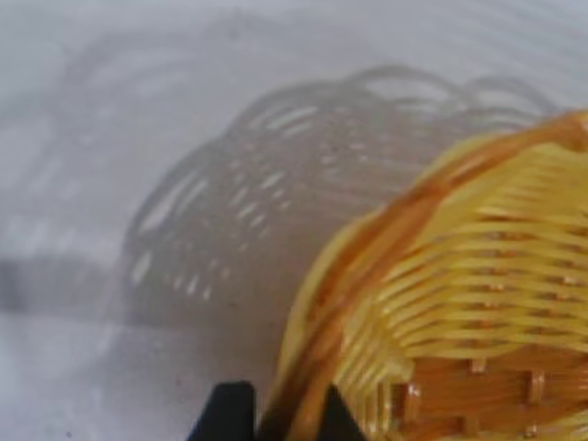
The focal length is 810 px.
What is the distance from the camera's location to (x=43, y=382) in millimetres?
166

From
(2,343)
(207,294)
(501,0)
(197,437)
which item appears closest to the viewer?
(197,437)

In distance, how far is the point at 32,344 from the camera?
6.46 inches

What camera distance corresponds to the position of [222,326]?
0.186 metres

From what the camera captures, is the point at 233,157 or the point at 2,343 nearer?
the point at 2,343

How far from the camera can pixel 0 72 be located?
15.7 centimetres

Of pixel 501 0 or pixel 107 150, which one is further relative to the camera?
pixel 501 0

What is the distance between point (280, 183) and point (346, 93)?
2.8 cm

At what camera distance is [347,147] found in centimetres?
20.0

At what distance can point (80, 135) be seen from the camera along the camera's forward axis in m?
0.167

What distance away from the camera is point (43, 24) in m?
0.161

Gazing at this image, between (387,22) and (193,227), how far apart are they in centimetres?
7.2

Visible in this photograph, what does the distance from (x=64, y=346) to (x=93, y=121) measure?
47 millimetres

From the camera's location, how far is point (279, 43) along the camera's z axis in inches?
7.41

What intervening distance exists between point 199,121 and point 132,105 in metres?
0.016

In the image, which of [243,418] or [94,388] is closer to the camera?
[243,418]

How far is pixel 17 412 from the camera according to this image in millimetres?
163

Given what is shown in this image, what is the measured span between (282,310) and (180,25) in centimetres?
6.9

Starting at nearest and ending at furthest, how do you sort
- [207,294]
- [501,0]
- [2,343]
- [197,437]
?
[197,437] < [2,343] < [207,294] < [501,0]

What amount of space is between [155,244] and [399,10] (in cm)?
8.6

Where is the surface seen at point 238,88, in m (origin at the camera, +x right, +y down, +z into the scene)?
(-0.013, -0.030, 0.184)

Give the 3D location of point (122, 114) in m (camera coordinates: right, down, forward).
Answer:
(-0.036, -0.022, 0.171)

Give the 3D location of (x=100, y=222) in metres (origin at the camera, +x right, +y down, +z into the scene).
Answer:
(-0.041, 0.001, 0.170)
